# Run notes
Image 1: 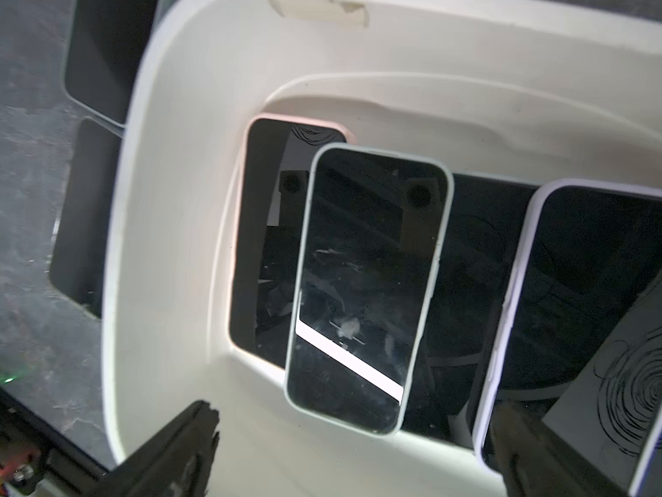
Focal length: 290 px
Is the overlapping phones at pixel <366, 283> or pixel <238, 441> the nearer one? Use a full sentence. In the comparison between the overlapping phones at pixel <366, 283> and pixel <238, 441>, the closer to the camera is the overlapping phones at pixel <366, 283>.
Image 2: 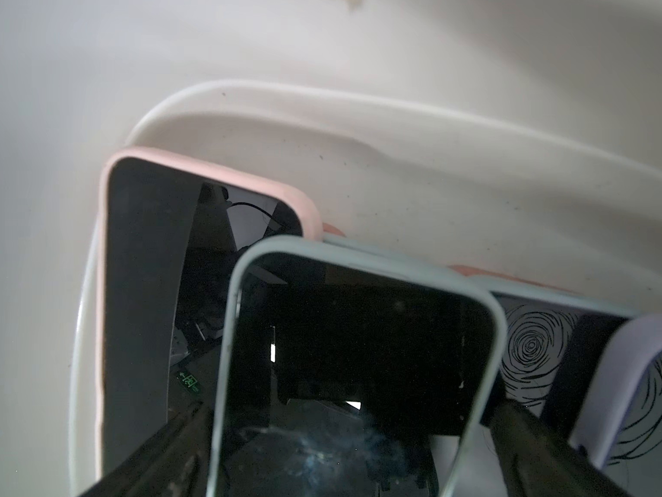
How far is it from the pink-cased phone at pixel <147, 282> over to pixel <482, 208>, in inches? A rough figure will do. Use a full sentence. The vector from the pink-cased phone at pixel <147, 282> to pixel <482, 208> has a length of 5 in.
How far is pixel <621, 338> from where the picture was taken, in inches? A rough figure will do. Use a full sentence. From where the picture was taken, pixel <621, 338> is about 3 in away.
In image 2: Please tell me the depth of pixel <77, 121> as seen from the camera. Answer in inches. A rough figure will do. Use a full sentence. The distance from the camera to pixel <77, 121> comes out to 5 in.
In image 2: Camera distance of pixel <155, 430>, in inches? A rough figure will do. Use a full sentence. The estimated depth of pixel <155, 430> from the camera is 5 in.
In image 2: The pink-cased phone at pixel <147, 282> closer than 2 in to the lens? No.
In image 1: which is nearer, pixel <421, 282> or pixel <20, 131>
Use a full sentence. Of the two, pixel <421, 282> and pixel <20, 131>, the one nearest the camera is pixel <421, 282>.
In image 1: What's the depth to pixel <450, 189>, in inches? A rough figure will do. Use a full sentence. Judging by eye, pixel <450, 189> is 5 in from the camera.
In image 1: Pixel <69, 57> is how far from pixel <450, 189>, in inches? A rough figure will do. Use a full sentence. The vector from pixel <450, 189> to pixel <69, 57> has a length of 12 in.
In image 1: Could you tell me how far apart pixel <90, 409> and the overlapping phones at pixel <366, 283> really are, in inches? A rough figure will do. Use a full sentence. distance from pixel <90, 409> to the overlapping phones at pixel <366, 283> is roughly 13 in
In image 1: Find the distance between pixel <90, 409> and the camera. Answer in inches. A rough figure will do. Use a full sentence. From where the picture was taken, pixel <90, 409> is about 12 in away.
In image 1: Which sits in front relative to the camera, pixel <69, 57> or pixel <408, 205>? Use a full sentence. The nearer to the camera, of pixel <69, 57> and pixel <408, 205>, is pixel <408, 205>.
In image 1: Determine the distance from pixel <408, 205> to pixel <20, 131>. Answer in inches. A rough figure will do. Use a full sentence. The estimated distance from pixel <20, 131> to pixel <408, 205> is 14 in.
